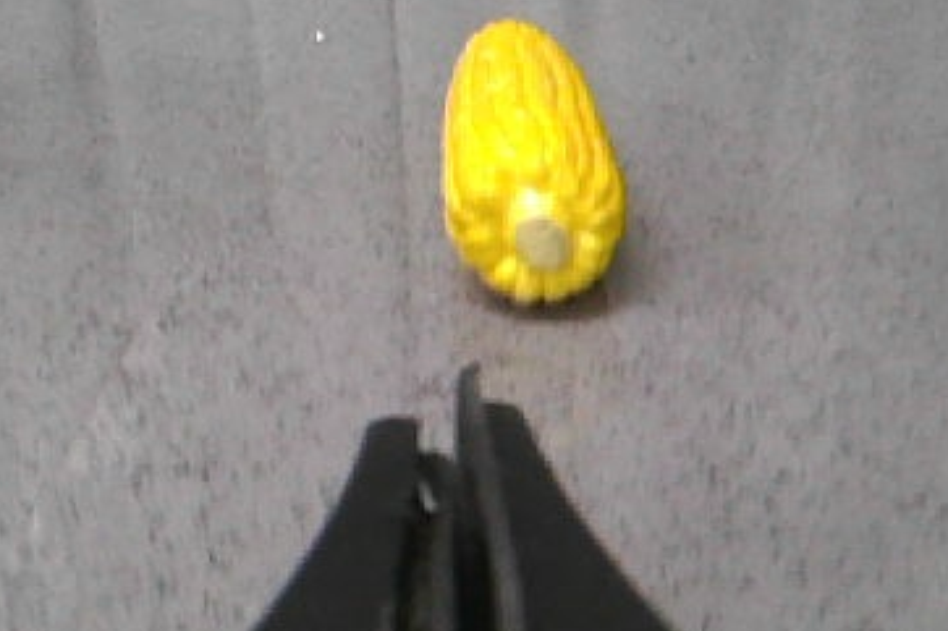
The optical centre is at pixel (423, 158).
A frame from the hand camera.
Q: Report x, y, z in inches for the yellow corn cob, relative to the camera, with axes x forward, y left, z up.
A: (13.5, -1.1, -0.2)
